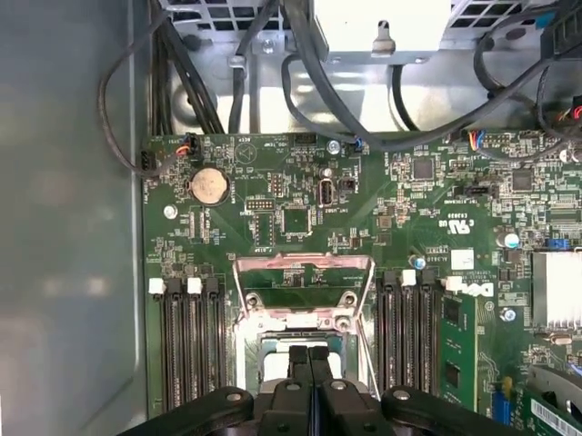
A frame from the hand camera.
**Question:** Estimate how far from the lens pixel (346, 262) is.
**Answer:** 20.6 cm

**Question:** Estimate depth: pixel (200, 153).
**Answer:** 20.7 cm

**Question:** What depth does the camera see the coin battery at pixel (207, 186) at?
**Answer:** 20.2 cm

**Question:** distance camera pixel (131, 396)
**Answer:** 19.3 cm

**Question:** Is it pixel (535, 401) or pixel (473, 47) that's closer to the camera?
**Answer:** pixel (535, 401)

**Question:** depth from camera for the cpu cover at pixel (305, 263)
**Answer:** 20.8 cm

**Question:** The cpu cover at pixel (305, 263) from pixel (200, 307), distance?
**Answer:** 6.4 cm

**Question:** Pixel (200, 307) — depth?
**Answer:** 20.4 cm

